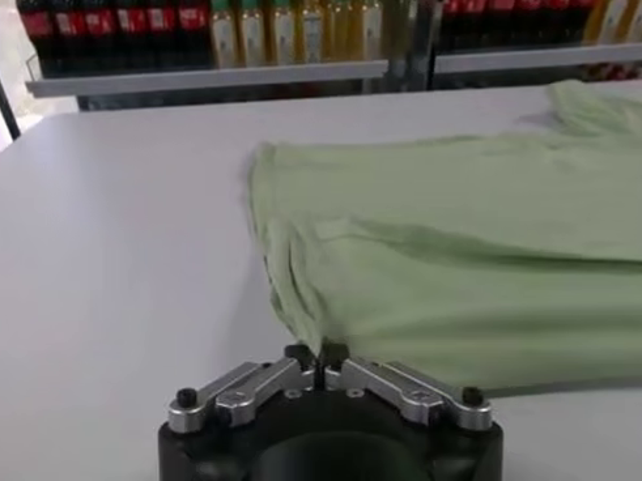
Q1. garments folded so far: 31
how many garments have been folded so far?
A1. 31 garments

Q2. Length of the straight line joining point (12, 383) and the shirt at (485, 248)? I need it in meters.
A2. ~0.295 m

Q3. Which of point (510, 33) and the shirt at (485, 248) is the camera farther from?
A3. Point (510, 33)

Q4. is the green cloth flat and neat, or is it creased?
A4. partly folded and creased

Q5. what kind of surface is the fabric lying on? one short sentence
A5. it's lying on a smooth, pale white table.

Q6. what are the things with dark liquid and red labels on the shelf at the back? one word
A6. bottles

